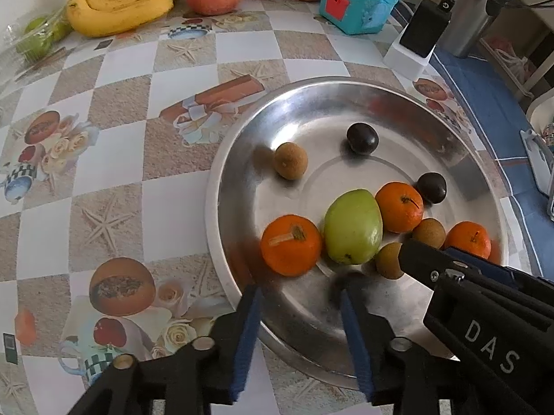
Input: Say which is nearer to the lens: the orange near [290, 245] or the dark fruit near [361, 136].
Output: orange
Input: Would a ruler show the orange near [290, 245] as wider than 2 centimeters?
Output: Yes.
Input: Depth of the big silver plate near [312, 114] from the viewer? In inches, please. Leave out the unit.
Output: 8.4
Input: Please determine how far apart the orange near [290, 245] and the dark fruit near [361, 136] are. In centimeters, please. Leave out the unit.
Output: 11.1
